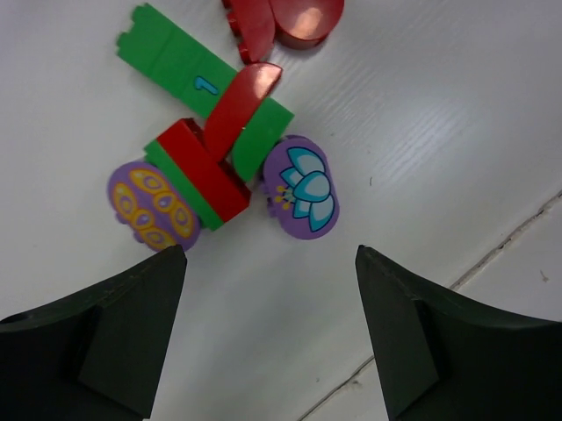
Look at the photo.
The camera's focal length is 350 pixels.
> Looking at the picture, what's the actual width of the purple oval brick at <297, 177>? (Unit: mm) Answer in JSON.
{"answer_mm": 37}
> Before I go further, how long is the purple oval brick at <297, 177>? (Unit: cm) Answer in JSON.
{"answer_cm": 6.4}
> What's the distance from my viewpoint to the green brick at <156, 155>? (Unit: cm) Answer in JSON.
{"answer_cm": 19.5}
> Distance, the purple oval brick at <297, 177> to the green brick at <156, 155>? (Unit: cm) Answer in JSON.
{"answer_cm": 8.1}
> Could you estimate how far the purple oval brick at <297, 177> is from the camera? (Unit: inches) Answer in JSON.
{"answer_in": 8.0}
